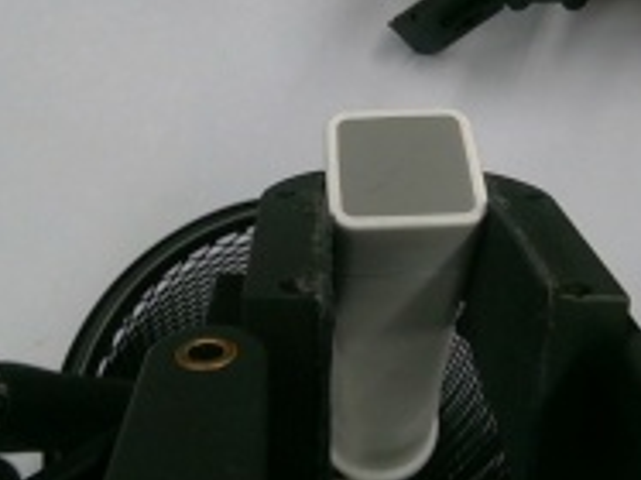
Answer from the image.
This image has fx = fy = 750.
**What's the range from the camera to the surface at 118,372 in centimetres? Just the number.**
13.3

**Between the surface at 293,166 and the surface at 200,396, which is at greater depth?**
surface at 293,166

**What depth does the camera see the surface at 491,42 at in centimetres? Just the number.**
31.2

